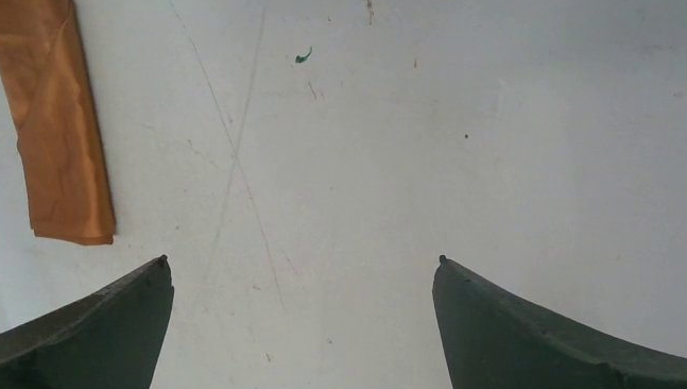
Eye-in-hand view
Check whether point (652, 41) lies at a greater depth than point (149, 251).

nope

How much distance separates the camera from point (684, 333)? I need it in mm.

223 millimeters

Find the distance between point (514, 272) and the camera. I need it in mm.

246 millimeters

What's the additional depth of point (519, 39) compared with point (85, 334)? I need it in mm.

130 millimeters

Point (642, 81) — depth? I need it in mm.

202 millimeters

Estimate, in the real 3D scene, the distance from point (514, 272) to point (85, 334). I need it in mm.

214 millimeters

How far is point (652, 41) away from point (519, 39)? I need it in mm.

50 millimeters

